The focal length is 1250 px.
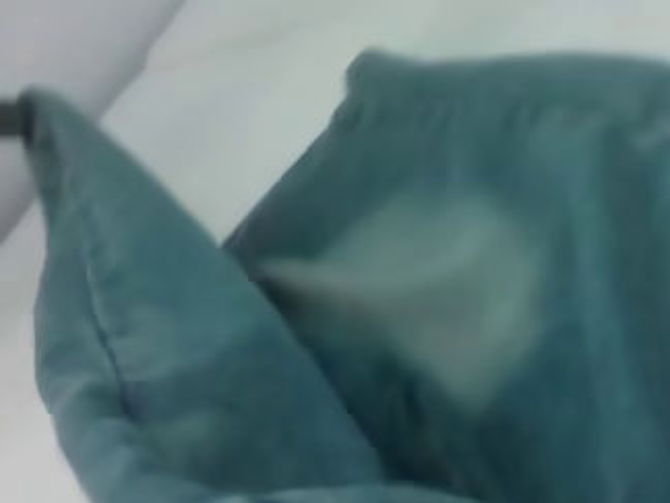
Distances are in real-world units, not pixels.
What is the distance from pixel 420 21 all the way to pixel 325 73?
0.247 ft

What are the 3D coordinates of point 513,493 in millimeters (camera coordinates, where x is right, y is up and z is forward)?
(49, -66, 338)

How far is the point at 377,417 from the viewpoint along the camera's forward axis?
1.316 feet

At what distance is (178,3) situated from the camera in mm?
1038

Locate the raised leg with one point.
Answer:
[147, 313]

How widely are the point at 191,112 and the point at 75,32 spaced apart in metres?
0.192

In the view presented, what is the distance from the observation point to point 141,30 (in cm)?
101.8

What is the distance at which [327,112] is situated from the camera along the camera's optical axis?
0.664 meters

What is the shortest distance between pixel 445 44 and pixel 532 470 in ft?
1.043

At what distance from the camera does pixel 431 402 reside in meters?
0.385

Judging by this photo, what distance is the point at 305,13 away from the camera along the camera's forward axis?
2.638 feet

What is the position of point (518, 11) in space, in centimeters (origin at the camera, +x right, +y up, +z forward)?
(8.4, 11.1, 57.4)

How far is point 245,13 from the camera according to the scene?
2.960 ft

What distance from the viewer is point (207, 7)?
985 millimetres
